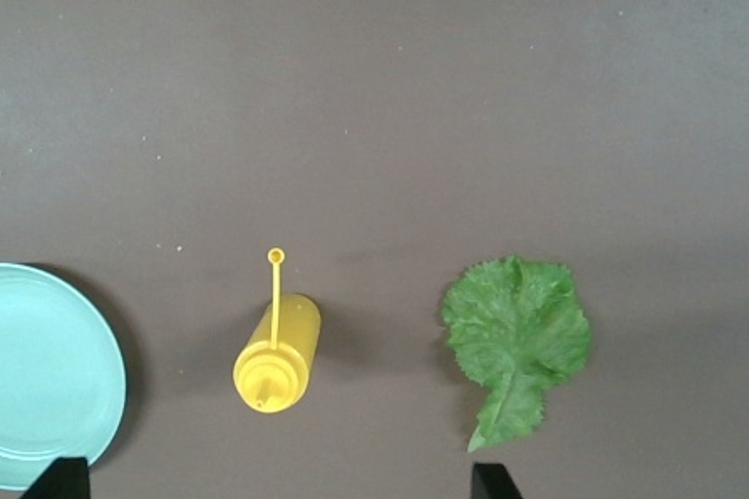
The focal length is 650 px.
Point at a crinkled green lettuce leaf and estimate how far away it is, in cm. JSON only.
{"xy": [516, 324], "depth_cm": 53.2}
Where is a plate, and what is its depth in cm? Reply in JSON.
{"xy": [10, 365], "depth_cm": 56.1}
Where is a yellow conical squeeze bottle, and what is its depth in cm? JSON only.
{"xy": [270, 374], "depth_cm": 39.7}
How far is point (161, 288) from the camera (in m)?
0.550
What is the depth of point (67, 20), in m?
0.525
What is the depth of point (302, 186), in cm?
53.3
